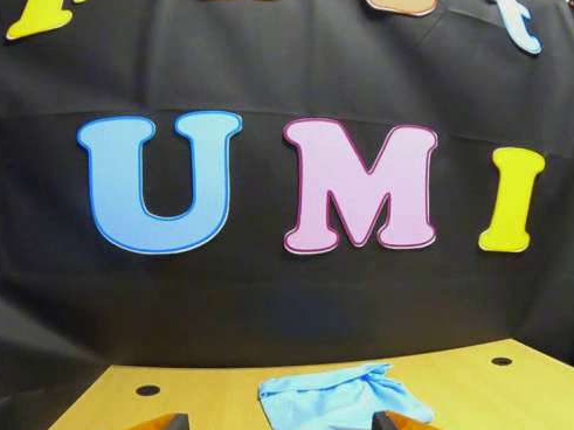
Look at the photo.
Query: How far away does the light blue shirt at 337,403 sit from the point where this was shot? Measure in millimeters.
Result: 618mm
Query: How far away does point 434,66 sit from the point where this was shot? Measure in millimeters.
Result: 806mm
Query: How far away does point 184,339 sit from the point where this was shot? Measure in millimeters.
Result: 788mm
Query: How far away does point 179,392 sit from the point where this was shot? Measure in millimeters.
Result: 686mm
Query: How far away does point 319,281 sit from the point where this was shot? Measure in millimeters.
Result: 792mm
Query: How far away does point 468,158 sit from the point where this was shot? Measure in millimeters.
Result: 822mm
